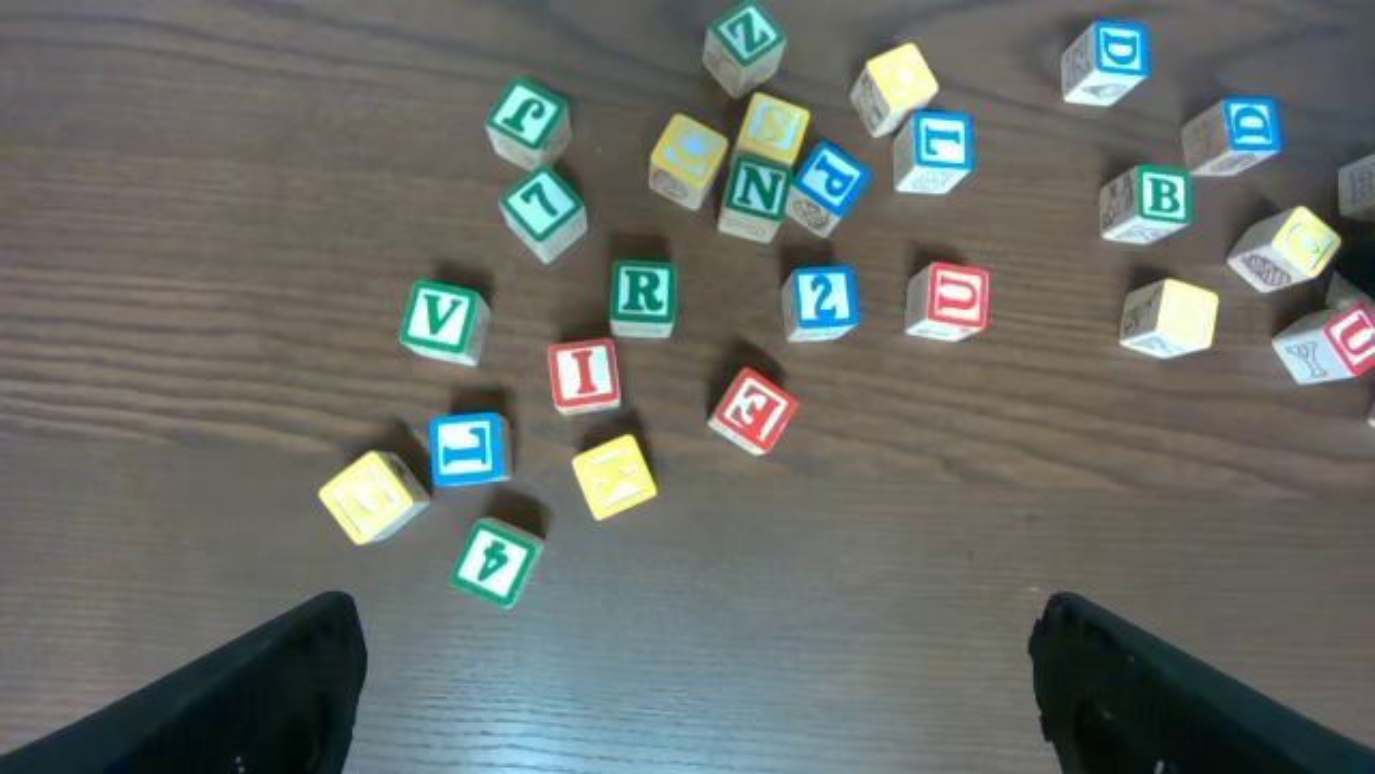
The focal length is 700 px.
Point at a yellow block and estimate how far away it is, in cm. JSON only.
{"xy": [617, 486], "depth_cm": 31.5}
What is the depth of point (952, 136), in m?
0.353
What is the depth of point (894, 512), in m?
0.353
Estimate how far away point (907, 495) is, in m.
0.355
